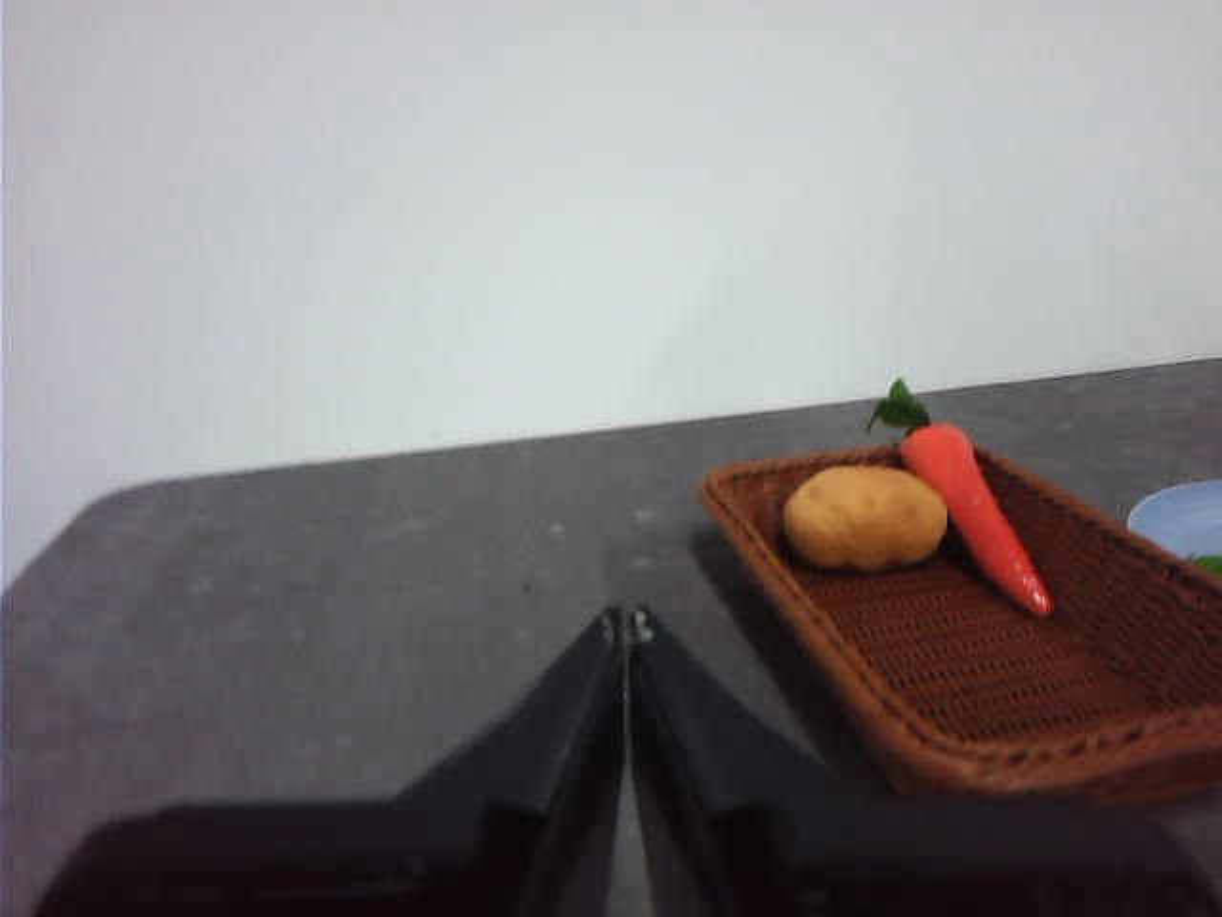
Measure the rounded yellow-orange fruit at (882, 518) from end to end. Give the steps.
Real size ≈ 9.1 cm
Opposite edges: (783, 518), (946, 518)
Apparent size = 946 - 783 = 163 px
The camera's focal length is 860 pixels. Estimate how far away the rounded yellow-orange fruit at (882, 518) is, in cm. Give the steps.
Depth = focal length × real size / apparent size = 860 × 9.1 / 163 = 48.0 cm
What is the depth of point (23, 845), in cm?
36.2
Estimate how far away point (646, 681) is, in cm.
10.4
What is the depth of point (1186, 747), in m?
0.298
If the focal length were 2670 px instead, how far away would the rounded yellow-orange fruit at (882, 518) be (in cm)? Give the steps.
Depth = focal length × real size / apparent size = 2670 × 9.1 / 163 = 149.1 cm
